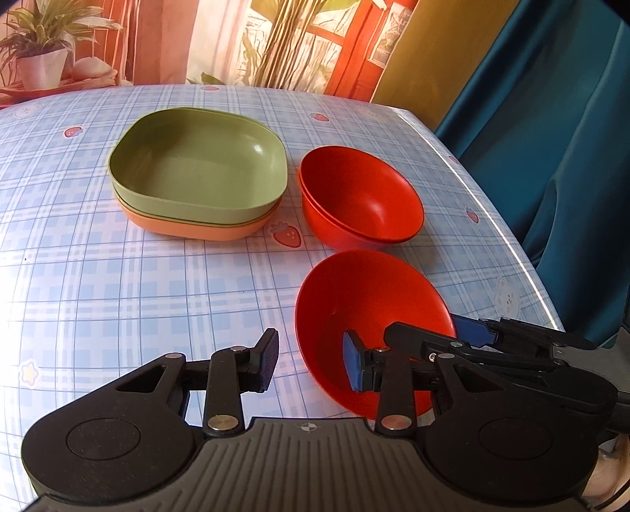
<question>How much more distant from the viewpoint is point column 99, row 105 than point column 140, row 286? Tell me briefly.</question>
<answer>Roughly 0.102 m farther from the camera.</answer>
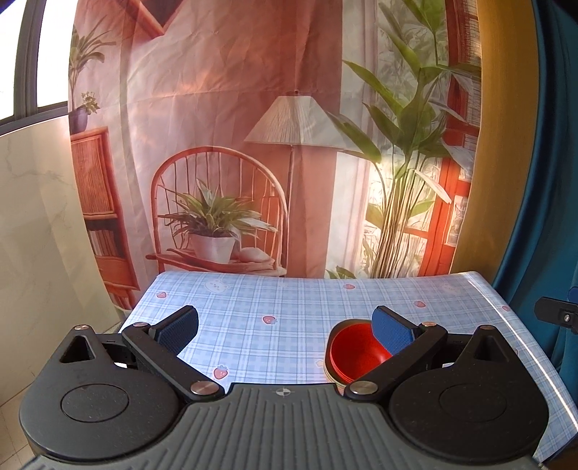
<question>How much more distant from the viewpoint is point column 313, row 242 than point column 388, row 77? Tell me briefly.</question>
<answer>Roughly 0.221 m farther from the camera.</answer>
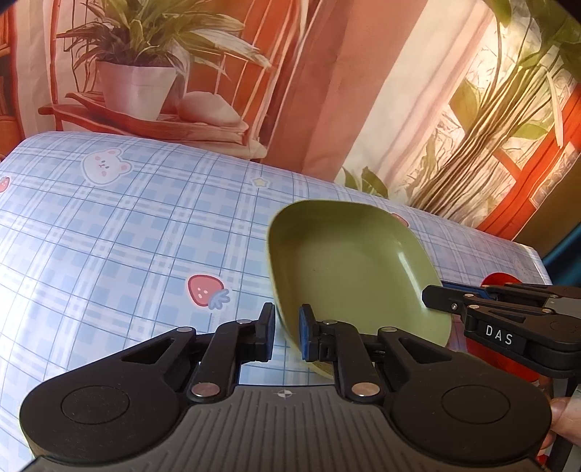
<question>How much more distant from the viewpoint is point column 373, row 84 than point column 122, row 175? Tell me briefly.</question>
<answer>Roughly 0.064 m farther from the camera.</answer>
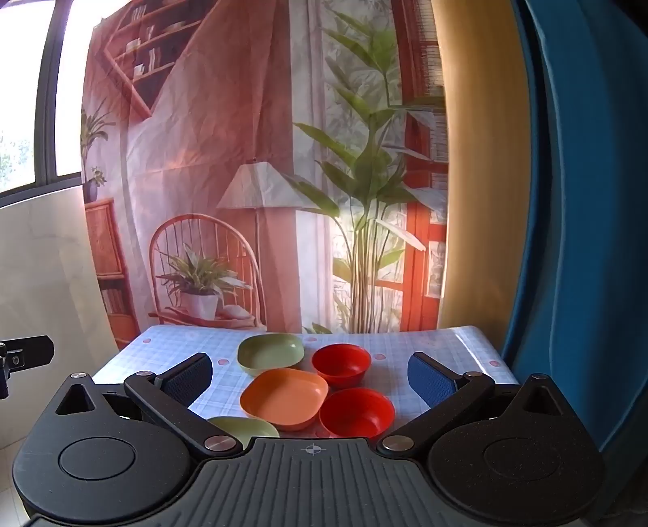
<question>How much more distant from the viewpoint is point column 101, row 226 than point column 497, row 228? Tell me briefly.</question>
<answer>Roughly 0.205 m farther from the camera.</answer>
